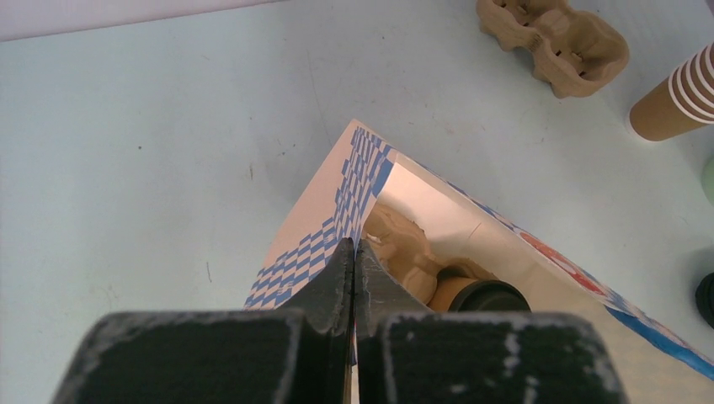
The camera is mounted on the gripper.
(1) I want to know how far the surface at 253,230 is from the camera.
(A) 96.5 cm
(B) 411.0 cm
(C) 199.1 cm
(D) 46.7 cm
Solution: (D) 46.7 cm
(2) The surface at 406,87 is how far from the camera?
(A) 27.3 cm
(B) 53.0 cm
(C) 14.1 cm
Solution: (B) 53.0 cm
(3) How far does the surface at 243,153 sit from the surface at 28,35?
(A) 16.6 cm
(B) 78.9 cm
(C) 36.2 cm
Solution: (C) 36.2 cm
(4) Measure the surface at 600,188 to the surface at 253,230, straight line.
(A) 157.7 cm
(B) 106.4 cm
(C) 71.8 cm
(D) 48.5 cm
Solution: (D) 48.5 cm
